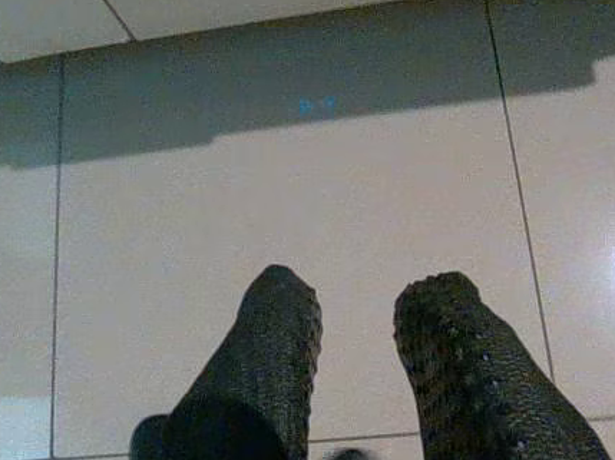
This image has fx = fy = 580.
Behind the surface at x=287, y=277, at a greater camera distance, sits the surface at x=33, y=301, by 629 millimeters.
The estimated depth of the surface at x=498, y=420 from the camera is 63 millimeters.
The depth of the surface at x=505, y=432 is 61 millimeters.
The distance between the camera and the surface at x=76, y=380 comes out to 685 millimeters.
In camera coordinates, the surface at x=594, y=367 has a depth of 612 millimeters.
The actual distance between the surface at x=587, y=268 and the surface at x=498, y=420 is close to 646 millimeters.
Measured from the camera, the surface at x=587, y=268 is 638 millimeters away.
Between the surface at x=594, y=367 and the surface at x=505, y=432, the distance is 635 millimeters.
